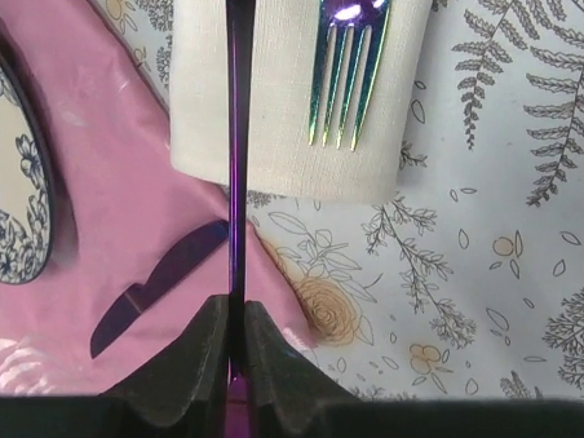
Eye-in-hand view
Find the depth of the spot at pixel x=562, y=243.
183 millimetres
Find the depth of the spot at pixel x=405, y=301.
225 millimetres
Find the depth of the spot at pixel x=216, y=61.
189 millimetres
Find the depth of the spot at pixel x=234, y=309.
137 millimetres
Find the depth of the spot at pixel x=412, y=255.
214 millimetres
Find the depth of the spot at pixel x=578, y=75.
162 millimetres
